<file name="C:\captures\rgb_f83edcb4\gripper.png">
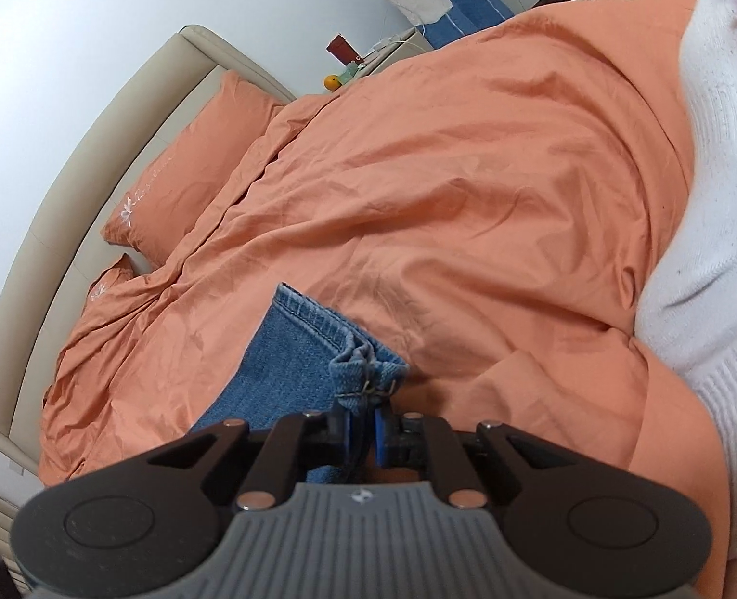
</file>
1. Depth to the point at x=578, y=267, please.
around 13 cm
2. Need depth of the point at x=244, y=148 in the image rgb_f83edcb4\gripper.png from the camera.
around 87 cm
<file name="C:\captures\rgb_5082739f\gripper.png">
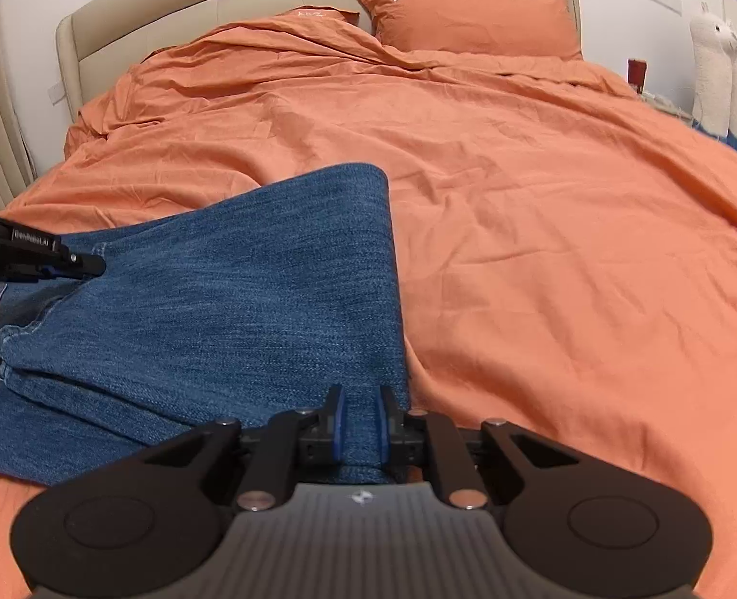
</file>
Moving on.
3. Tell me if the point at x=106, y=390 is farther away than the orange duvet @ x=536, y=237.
no
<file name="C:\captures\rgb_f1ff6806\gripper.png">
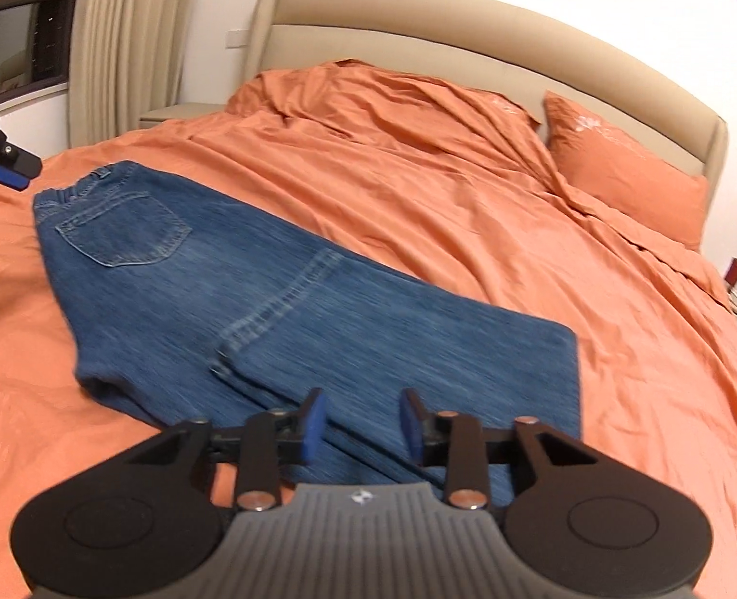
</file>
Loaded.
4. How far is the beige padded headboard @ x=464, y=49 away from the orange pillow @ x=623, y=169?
around 65 cm
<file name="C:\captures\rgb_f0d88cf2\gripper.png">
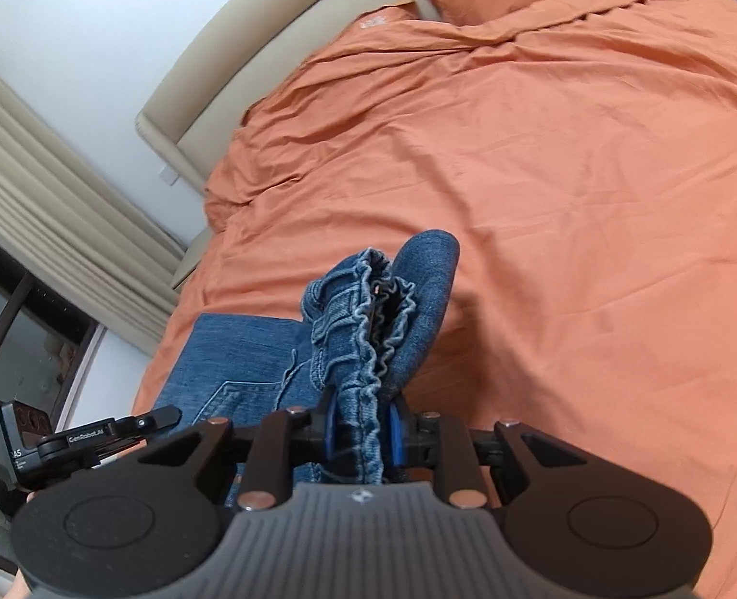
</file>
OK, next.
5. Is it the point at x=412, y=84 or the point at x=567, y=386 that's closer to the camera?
the point at x=567, y=386
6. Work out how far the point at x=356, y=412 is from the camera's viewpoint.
around 11 cm
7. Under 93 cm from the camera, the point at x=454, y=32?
yes
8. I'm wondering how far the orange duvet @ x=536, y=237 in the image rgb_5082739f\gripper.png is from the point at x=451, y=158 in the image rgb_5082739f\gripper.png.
around 13 cm
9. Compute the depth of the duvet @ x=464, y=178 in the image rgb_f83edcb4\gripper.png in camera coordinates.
around 18 cm
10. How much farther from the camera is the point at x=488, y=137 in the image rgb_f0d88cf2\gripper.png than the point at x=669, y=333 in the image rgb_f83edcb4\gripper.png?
35 cm
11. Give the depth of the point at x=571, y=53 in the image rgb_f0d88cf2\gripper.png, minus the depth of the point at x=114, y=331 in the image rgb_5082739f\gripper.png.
23 cm
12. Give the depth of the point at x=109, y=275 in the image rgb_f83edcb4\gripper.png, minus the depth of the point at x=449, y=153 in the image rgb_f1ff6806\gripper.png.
13 cm
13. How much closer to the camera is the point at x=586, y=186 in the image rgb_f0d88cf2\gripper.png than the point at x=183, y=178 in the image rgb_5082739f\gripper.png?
5 cm
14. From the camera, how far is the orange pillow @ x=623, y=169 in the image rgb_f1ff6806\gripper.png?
around 81 cm
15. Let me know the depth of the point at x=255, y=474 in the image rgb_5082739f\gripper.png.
around 6 cm
